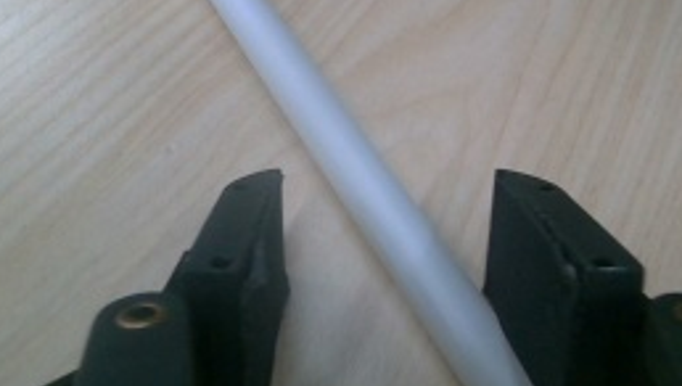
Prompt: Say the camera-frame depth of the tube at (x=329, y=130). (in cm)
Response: 12.2 cm.

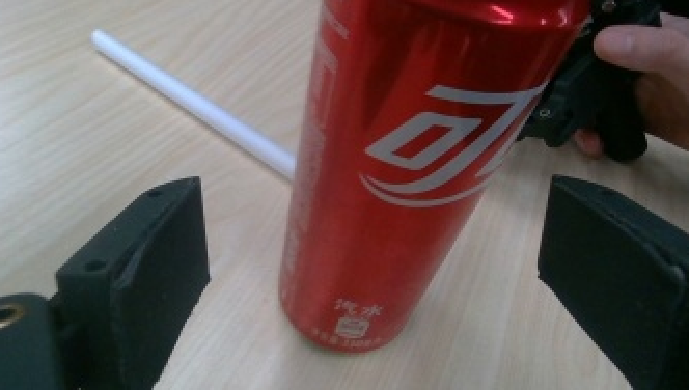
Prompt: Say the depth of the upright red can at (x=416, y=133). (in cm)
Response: 9.8 cm.

